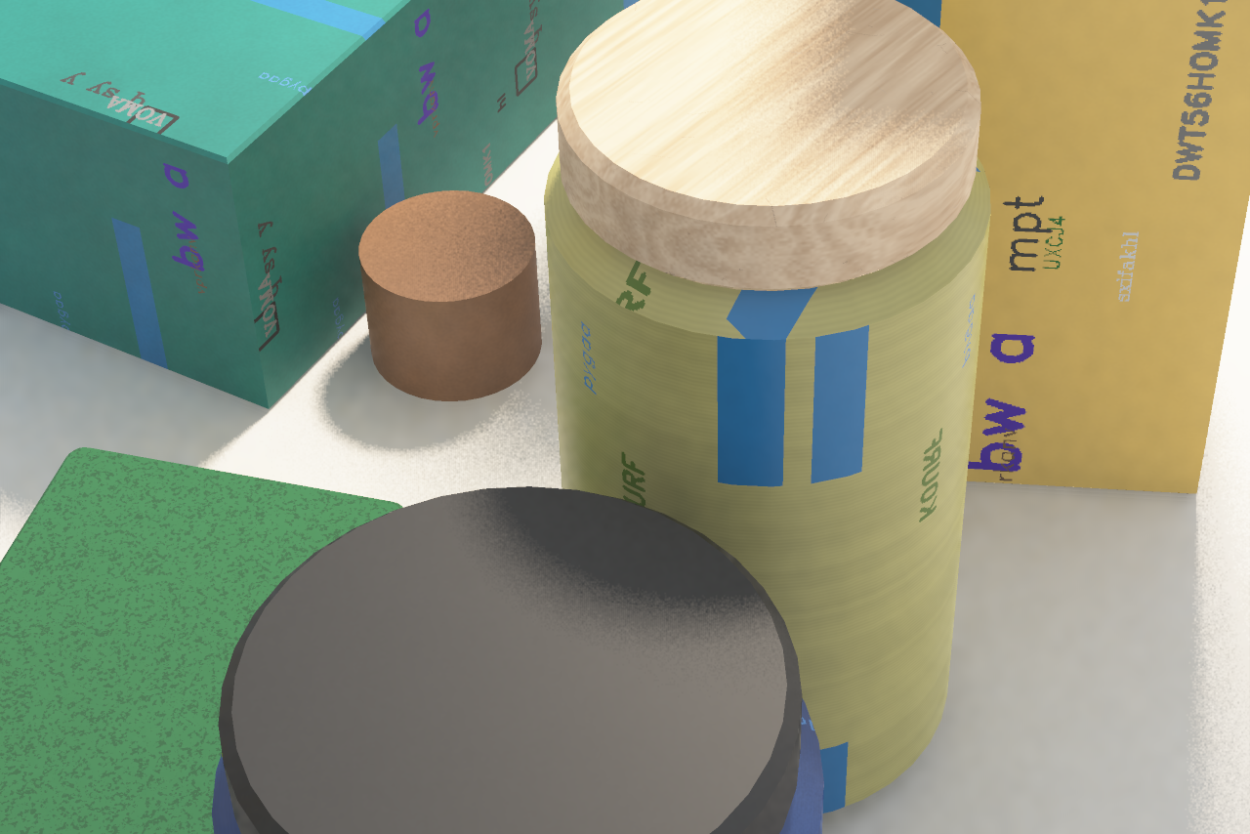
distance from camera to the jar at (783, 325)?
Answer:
Looks like 13.8 inches.
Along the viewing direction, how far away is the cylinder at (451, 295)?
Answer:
Roughly 19.5 inches.
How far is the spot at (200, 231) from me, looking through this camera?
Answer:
About 19.1 inches from the camera.
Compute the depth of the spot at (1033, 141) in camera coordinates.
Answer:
17.1 inches from the camera.
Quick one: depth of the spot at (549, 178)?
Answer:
It's 14.9 inches away.
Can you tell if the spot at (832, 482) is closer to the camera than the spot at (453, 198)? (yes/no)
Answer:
yes
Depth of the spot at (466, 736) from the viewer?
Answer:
It's roughly 12.8 inches from the lens.
